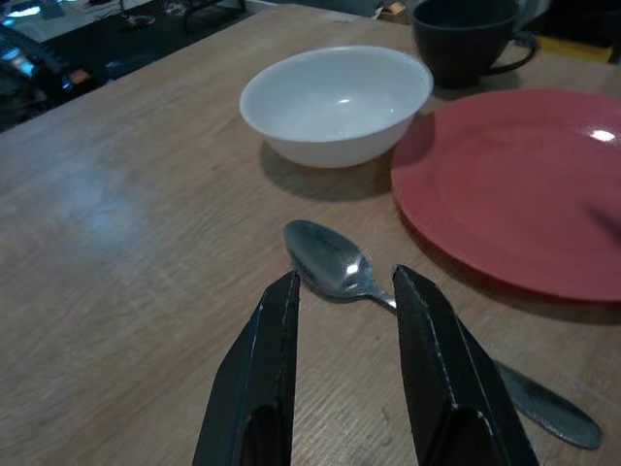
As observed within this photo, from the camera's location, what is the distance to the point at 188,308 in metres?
0.258

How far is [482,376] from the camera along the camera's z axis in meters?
0.070

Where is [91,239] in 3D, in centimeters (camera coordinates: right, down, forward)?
(-17.7, 0.5, 31.4)

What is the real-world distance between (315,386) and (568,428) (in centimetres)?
12.0

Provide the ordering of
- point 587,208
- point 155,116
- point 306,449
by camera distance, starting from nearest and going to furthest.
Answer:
1. point 306,449
2. point 587,208
3. point 155,116

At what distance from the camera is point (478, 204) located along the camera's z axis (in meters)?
0.283

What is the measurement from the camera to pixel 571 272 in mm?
226

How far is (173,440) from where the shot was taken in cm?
20.3

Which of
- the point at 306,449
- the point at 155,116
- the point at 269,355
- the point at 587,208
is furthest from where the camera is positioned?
the point at 155,116

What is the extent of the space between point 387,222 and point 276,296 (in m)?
0.206

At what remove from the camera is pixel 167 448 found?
0.201 metres

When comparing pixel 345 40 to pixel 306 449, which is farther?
pixel 345 40

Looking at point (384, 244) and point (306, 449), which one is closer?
point (306, 449)

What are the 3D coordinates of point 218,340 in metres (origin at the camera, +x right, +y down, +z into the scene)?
(-0.058, 0.065, 0.240)

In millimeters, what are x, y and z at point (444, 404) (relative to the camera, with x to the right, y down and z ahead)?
(22, 29, 67)

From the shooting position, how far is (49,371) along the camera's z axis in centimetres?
23.9

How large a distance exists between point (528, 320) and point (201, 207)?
0.247m

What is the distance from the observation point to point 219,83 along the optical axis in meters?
0.467

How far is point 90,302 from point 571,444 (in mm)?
288

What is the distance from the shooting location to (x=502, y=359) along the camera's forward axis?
0.682 feet

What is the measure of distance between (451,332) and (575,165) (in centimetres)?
28.1

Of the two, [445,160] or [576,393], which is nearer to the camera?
[576,393]

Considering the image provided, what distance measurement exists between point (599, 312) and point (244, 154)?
0.291m
